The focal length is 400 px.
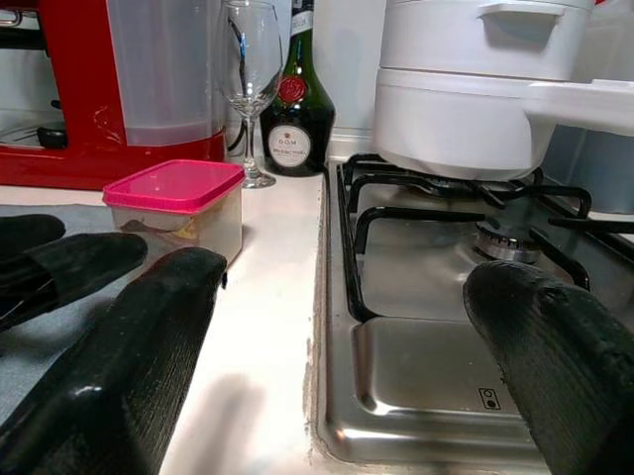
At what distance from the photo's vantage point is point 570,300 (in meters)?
0.071

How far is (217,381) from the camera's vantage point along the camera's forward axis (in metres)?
0.191

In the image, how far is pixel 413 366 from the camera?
0.186 meters

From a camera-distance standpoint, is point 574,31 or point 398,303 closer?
point 398,303

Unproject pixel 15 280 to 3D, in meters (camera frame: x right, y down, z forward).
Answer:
(-0.121, 0.018, 0.160)

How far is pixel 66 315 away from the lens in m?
0.217

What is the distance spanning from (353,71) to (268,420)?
1.753 ft

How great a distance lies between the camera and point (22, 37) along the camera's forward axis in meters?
0.437

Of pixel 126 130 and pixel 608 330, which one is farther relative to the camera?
pixel 126 130

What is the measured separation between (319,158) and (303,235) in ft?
0.679

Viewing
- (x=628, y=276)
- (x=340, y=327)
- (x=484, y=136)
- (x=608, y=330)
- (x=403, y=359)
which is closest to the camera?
(x=608, y=330)

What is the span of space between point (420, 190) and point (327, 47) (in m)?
0.267

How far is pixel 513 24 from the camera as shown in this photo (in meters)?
0.327

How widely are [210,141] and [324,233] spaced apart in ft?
0.681

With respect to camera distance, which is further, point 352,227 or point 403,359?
point 352,227

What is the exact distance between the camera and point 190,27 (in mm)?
407

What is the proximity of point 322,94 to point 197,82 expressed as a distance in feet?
0.526

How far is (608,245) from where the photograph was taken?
0.358 metres

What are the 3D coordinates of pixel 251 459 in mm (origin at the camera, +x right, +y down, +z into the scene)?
(-26, 88, 156)

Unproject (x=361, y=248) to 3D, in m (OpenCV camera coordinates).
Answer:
(0.034, 0.011, 0.306)

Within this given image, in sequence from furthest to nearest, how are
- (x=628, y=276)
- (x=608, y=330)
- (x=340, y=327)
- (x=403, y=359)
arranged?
(x=628, y=276)
(x=340, y=327)
(x=403, y=359)
(x=608, y=330)

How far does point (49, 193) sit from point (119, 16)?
19.6 cm

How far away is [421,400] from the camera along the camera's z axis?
16.9 centimetres
